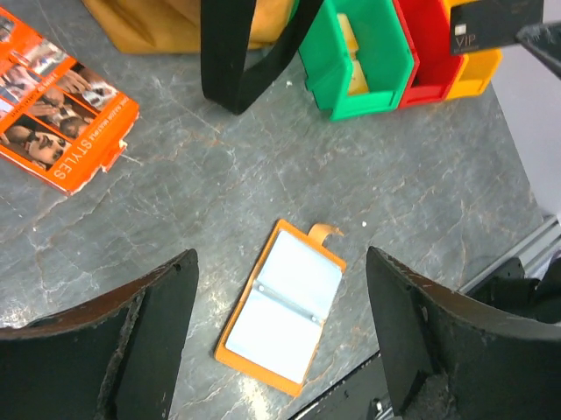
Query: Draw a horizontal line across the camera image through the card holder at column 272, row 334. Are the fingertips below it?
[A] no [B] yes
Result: A
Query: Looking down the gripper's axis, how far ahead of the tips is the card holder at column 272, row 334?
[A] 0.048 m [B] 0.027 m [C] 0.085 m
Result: A
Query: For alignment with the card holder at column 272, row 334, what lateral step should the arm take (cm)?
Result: 1.2 cm to the left
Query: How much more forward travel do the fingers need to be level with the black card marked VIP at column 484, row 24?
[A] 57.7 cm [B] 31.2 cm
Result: B
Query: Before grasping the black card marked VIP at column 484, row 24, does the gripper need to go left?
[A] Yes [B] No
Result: B
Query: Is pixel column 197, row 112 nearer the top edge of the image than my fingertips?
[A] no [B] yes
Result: B
